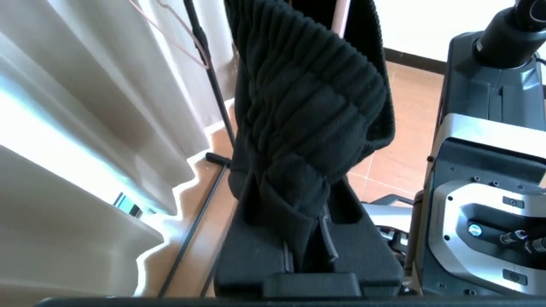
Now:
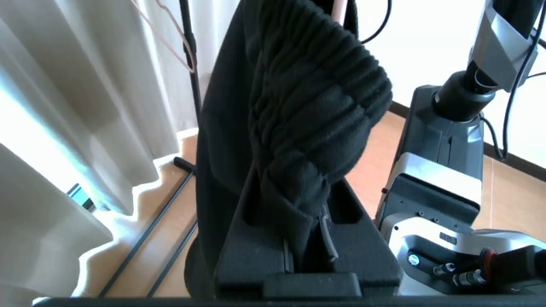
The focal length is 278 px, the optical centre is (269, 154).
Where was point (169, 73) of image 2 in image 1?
[186, 72]
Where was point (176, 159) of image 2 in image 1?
[208, 154]
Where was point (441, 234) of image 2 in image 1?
[504, 198]
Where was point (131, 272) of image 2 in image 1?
[185, 268]
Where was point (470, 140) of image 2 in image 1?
[526, 87]
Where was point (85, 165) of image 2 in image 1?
[126, 176]
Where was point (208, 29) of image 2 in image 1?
[217, 19]
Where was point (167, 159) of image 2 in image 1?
[199, 156]
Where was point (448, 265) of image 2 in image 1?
[518, 233]
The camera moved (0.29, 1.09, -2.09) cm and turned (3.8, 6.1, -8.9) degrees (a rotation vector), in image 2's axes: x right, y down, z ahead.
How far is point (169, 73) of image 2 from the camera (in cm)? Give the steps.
In image 1: (186, 72)
Lens distortion: small
Corrected for the turn = (186, 72) rotated by (-3.8, -6.1, 8.9) degrees = (167, 75)
Shift in x = 167 − 169 = -2 px, too small to triangulate
Depth ≈ 102.3 cm
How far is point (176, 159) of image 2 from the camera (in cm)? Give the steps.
In image 1: (208, 154)
Lens distortion: small
Corrected for the turn = (208, 154) rotated by (-3.8, -6.1, 8.9) degrees = (175, 161)
Shift in y = 161 − 159 = 2 px, too small to triangulate
Depth ≈ 137.2 cm
